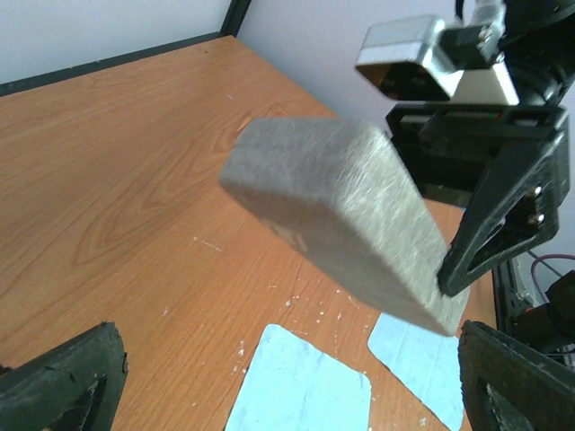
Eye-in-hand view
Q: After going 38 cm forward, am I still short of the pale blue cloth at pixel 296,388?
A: Nope.
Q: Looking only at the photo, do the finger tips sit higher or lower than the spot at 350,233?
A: Lower.
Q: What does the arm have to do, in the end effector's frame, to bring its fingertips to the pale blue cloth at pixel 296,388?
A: 0.9 cm right, 21.7 cm down, 16.3 cm forward.
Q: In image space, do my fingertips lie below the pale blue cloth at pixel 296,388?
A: Nope.
